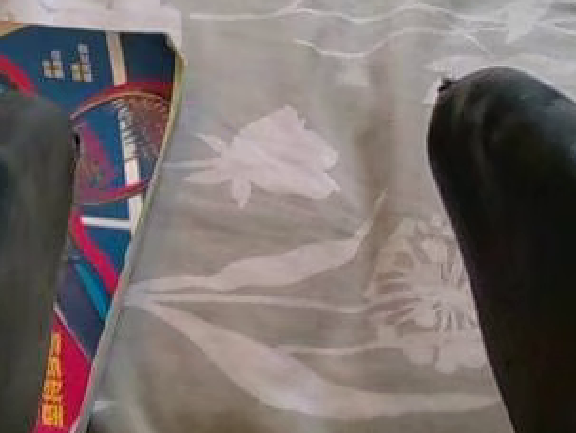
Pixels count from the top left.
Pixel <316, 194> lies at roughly 28.5 centimetres from the camera.
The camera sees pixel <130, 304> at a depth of 24.9 centimetres.
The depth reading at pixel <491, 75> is 9.2 centimetres.
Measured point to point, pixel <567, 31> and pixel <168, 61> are 18.8 centimetres apart.
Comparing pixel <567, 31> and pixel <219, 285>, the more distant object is pixel <567, 31>.
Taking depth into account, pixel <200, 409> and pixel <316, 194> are 9.1 centimetres apart.
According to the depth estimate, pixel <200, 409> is 23.9 centimetres from the camera.
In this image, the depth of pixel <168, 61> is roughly 27.4 centimetres.
